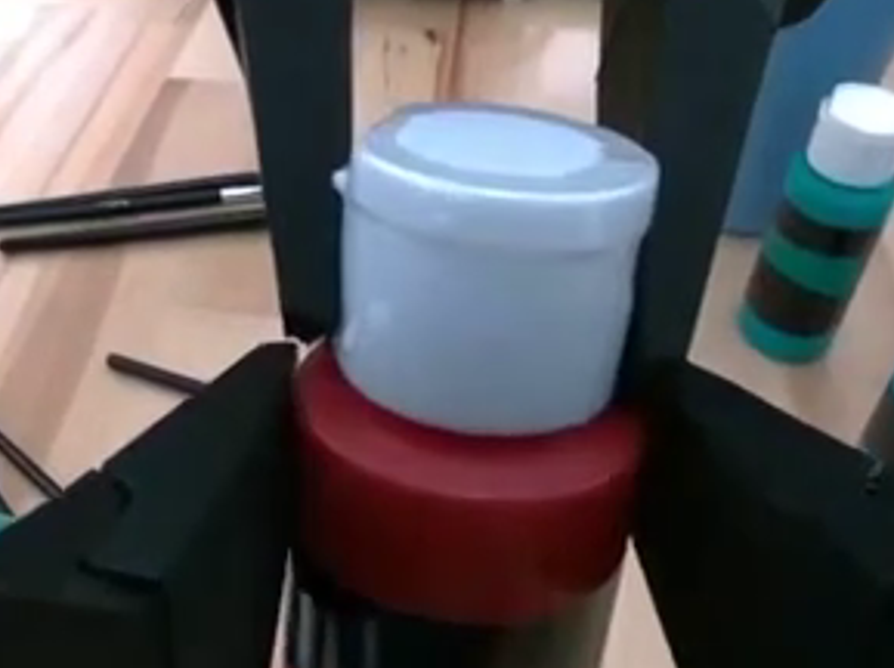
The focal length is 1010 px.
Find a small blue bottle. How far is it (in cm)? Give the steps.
Position in the image: (839, 193)
Endpoints: (781, 202), (874, 244)
Span in pixels = √((874 - 781)² + (244 - 202)²) = 102 px
True span ≈ 3.1 cm
Depth = focal length · true span / span in pixels = 1010 · 3.1 / 102 = 30.7 cm
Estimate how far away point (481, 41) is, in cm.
52.1
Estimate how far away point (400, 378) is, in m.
0.081
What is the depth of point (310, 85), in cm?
9.4
